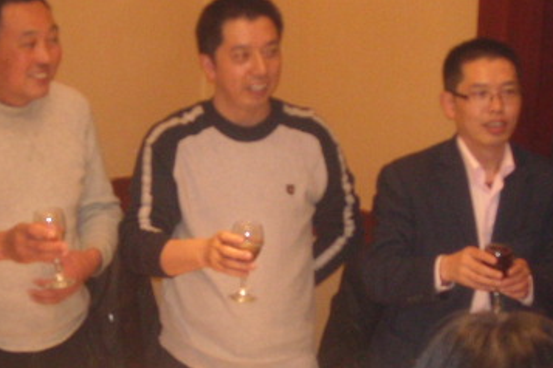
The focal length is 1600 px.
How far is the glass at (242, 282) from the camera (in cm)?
327.0
